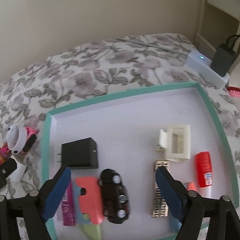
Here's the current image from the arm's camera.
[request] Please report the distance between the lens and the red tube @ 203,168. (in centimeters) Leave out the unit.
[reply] 15
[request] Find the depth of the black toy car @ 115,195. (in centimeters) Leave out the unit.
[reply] 13
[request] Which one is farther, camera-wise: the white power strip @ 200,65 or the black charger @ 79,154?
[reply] white power strip
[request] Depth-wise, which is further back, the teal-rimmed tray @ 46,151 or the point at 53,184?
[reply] teal-rimmed tray @ 46,151
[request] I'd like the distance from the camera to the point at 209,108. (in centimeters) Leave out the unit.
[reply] 19
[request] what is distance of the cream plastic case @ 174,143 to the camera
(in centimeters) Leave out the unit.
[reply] 16
